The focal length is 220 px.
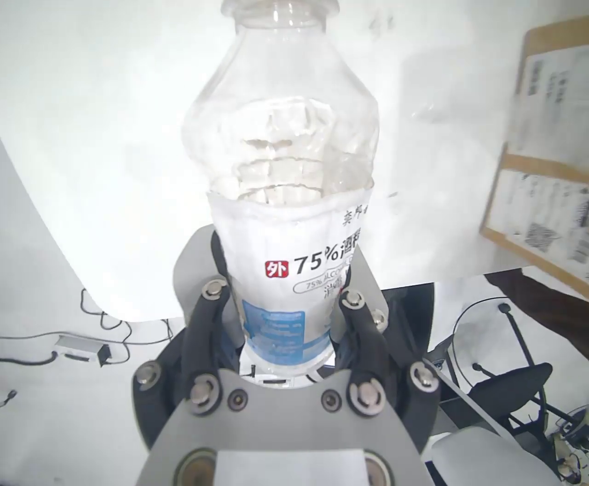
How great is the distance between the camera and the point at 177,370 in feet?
0.237

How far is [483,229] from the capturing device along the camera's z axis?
0.287 metres

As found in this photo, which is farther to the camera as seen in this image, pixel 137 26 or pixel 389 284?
pixel 389 284

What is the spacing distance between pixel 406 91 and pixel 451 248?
0.715 feet

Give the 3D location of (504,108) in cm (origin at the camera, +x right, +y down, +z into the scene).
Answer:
(24.4, -15.4, 22.2)

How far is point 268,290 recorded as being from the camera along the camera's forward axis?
0.084 m

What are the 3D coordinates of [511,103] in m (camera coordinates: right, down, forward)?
(0.253, -0.159, 0.220)

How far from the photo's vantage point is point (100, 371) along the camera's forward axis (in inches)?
50.35

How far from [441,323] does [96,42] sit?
1.050 metres

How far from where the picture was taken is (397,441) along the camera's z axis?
5.1cm

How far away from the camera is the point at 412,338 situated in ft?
2.473

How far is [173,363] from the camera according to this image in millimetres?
73

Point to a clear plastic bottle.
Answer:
[280,184]

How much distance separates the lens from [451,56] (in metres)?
0.199

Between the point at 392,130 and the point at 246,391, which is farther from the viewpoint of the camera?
the point at 392,130

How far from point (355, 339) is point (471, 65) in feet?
0.983

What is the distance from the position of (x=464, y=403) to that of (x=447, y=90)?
29.65 inches

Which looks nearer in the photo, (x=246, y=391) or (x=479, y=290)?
(x=246, y=391)
